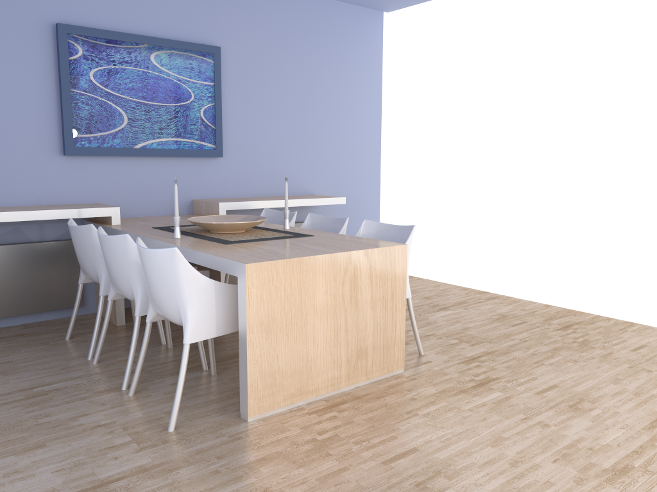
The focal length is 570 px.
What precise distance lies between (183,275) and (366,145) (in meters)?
3.81

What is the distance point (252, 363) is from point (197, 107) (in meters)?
2.78

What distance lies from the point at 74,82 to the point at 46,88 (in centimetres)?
19

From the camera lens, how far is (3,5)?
3.76 m

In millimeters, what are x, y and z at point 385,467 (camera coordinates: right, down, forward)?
(218, 846, 2164)

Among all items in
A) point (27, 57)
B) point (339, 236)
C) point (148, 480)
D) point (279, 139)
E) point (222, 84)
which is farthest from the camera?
point (279, 139)

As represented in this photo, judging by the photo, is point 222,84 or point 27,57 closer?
point 27,57

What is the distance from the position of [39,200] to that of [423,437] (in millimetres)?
3153

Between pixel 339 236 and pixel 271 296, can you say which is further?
pixel 339 236

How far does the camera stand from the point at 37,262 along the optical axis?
400cm

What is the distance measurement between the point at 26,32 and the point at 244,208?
1.93 meters

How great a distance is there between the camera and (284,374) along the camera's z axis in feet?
8.64

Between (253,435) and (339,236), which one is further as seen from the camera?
(339,236)

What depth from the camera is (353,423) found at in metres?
2.54

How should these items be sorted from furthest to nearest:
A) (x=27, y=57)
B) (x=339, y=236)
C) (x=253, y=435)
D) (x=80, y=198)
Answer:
(x=80, y=198)
(x=27, y=57)
(x=339, y=236)
(x=253, y=435)

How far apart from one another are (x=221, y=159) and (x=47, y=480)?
325 centimetres

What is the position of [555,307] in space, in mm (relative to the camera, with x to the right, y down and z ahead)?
(1841, 497, 4618)

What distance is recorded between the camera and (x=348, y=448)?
7.57ft

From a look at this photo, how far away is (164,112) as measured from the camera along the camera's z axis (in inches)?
175

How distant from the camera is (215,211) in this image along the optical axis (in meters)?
4.46

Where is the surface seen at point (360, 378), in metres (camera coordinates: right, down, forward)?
(0.16, 0.69, 2.95)

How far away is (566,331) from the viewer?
12.9ft

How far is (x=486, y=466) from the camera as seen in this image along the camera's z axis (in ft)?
7.14
